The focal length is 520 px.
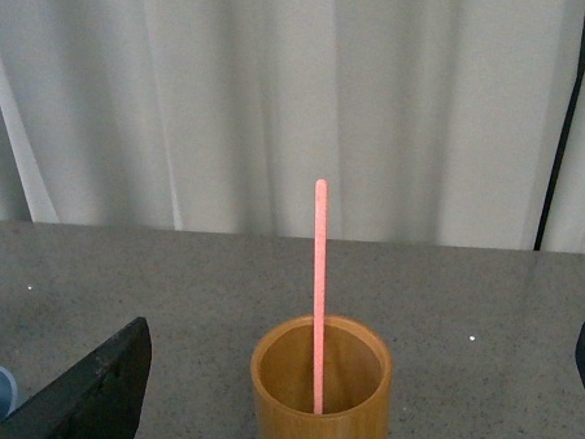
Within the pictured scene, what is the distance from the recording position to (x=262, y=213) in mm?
677

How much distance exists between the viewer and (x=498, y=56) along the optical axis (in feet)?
1.66

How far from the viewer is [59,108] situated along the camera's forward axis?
0.61 metres

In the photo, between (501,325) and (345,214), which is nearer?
(501,325)

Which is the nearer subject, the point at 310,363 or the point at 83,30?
the point at 310,363

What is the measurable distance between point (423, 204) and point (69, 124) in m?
0.44

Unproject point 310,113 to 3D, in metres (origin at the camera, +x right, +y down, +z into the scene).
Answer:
(0.020, -0.116, 0.565)

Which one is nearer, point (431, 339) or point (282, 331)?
point (282, 331)

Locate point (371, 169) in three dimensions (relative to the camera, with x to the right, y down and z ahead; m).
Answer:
(0.092, -0.058, 0.594)

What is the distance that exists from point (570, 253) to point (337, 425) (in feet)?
1.52

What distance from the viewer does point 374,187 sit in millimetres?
606

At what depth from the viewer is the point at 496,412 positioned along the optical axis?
1.339ft

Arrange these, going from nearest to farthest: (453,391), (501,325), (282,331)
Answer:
1. (282,331)
2. (453,391)
3. (501,325)

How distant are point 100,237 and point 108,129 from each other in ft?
0.45

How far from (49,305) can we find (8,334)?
49 mm

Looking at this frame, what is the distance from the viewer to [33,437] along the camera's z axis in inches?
2.72

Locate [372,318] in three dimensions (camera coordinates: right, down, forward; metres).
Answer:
(0.081, 0.099, 0.515)

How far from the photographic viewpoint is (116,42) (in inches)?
23.03

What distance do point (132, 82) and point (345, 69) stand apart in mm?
252

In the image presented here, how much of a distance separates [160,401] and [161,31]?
0.36 m

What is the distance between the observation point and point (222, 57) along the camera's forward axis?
552 millimetres

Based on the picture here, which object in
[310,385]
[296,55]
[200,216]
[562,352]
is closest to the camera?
[310,385]

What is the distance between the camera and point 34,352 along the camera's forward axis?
49.4 centimetres
